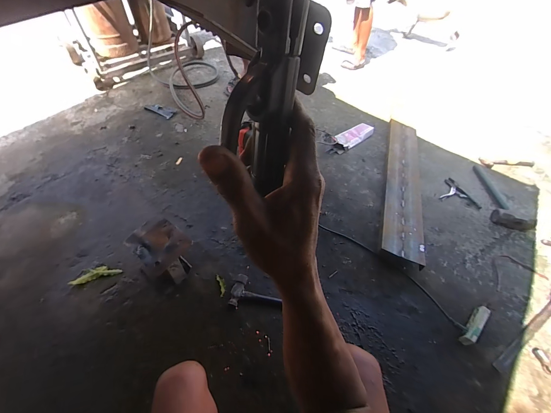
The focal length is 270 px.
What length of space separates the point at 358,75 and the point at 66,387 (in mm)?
2464

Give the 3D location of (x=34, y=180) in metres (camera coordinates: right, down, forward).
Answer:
(-1.033, -0.111, 1.168)

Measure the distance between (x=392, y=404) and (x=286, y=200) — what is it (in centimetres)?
75.8

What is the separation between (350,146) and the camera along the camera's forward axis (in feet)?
4.560

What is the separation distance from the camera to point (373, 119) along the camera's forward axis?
5.641 ft

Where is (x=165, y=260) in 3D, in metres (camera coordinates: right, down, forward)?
(-0.294, 0.145, 0.729)

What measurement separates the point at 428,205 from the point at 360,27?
5.599 feet

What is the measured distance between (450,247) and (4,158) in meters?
1.935

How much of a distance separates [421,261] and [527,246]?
42.6 centimetres

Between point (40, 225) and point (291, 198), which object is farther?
point (40, 225)

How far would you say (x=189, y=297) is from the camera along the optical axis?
876 mm

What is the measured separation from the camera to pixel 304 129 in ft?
0.683

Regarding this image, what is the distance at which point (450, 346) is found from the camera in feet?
2.475

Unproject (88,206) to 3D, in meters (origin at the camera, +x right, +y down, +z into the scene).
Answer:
(-0.762, 0.000, 1.108)

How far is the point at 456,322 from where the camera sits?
2.557 ft

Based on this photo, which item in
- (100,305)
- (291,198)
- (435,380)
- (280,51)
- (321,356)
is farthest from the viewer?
(100,305)

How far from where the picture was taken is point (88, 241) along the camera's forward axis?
3.314 feet

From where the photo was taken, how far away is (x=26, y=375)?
0.739 m

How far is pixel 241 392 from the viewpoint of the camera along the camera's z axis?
2.372ft

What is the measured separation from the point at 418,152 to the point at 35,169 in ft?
6.053

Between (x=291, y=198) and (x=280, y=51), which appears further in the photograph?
(x=291, y=198)

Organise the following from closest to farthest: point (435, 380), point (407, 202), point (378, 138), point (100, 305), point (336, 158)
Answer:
point (435, 380), point (100, 305), point (407, 202), point (336, 158), point (378, 138)

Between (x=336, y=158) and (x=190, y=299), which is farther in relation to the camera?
(x=336, y=158)
